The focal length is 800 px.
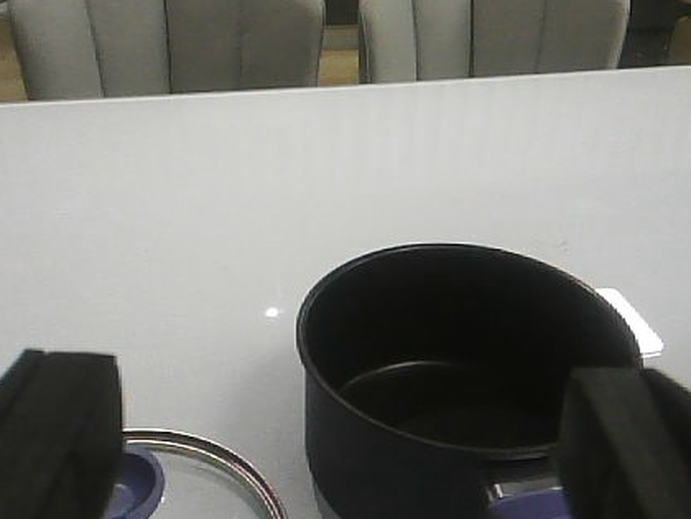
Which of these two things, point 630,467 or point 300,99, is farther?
point 300,99

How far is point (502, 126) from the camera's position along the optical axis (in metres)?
0.86

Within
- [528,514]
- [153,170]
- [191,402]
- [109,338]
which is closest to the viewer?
[528,514]

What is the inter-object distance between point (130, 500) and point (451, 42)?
1.17 m

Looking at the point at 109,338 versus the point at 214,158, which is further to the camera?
the point at 214,158

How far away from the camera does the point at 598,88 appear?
3.189 ft

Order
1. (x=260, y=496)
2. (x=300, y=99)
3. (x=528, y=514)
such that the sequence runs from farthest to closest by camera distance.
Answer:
(x=300, y=99)
(x=260, y=496)
(x=528, y=514)

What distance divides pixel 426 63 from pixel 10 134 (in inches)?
30.82

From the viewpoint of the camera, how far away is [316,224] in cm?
67.3

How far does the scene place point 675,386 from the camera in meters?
0.10

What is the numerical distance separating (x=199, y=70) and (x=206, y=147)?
60.1 centimetres

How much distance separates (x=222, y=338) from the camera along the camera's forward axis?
0.54m

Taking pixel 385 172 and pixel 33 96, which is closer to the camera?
pixel 385 172

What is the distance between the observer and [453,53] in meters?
1.40

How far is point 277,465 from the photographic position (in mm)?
450

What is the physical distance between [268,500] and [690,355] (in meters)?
0.30

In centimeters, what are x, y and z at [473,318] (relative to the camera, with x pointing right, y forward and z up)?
(7.7, 49.0, -3.6)

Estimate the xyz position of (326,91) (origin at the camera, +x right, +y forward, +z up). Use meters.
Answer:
(-0.022, 0.931, 0.196)

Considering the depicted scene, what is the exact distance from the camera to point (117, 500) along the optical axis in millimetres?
367

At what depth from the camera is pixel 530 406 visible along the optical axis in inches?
19.03

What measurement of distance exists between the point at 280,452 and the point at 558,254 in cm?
30.0

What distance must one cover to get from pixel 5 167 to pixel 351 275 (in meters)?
0.43

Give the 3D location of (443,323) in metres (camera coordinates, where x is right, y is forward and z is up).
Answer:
(0.060, 0.499, -0.039)
